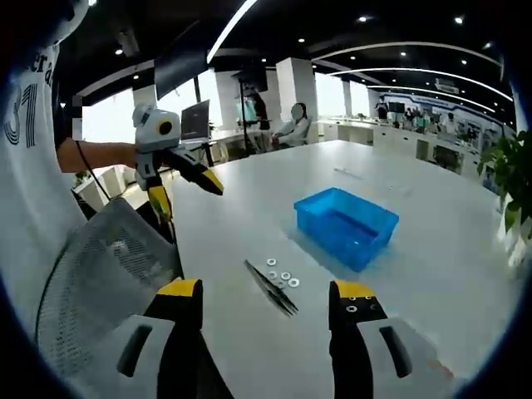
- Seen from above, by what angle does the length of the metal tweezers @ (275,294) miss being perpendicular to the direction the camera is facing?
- 56 degrees
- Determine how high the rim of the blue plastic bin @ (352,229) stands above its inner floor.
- 5.1 centimeters
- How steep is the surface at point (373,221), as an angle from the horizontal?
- 81 degrees
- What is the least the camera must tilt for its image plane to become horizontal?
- 63 degrees
